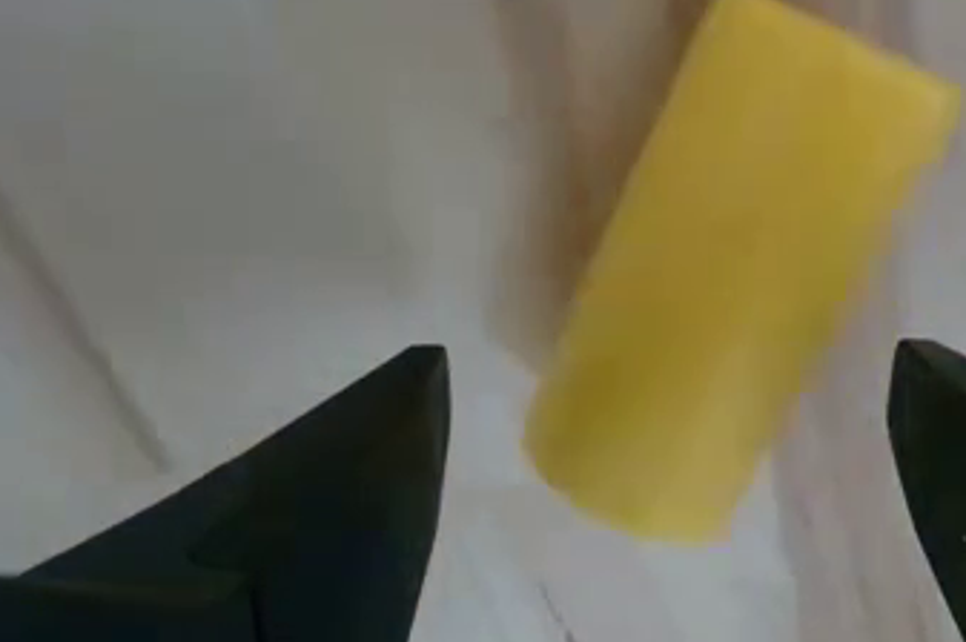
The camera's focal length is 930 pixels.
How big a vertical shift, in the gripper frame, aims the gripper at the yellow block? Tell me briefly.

Approximately 0.7 in up.

